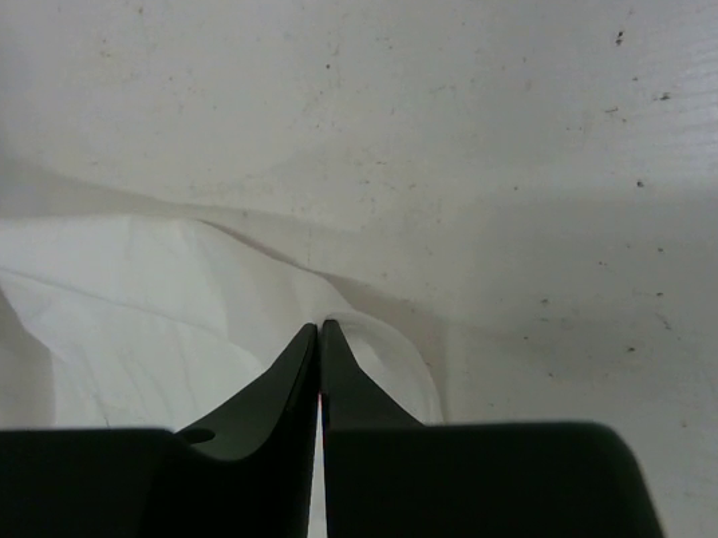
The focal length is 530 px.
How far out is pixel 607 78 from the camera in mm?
146

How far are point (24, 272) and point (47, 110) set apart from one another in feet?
0.362

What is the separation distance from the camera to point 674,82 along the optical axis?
0.449 feet

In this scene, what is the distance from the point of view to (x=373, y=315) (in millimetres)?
204

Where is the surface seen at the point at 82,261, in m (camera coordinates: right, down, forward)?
(-0.162, -0.004, 0.301)

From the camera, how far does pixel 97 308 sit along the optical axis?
1.030 feet

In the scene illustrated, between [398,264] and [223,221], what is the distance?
0.099m

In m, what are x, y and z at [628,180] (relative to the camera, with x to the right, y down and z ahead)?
(0.074, -0.024, 0.146)

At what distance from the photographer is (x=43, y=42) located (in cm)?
32.9

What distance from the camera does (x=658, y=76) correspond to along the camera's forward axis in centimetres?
13.9

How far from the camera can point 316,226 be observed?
0.215 m

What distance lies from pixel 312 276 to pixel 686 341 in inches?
5.21

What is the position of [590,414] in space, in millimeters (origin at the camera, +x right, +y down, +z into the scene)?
(70, 44, 162)

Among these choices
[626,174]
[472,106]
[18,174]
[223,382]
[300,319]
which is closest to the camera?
[626,174]

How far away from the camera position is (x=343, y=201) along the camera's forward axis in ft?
0.672

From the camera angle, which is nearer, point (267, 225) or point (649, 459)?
point (649, 459)

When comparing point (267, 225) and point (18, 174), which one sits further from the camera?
point (18, 174)

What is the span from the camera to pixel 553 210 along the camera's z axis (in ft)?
0.523

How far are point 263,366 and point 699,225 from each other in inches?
6.96

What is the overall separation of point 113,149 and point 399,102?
0.634 feet

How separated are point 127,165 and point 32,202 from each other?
136 mm

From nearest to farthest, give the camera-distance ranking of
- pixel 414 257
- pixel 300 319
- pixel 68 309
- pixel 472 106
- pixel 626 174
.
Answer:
pixel 626 174
pixel 472 106
pixel 414 257
pixel 300 319
pixel 68 309

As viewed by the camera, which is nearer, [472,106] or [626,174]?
[626,174]
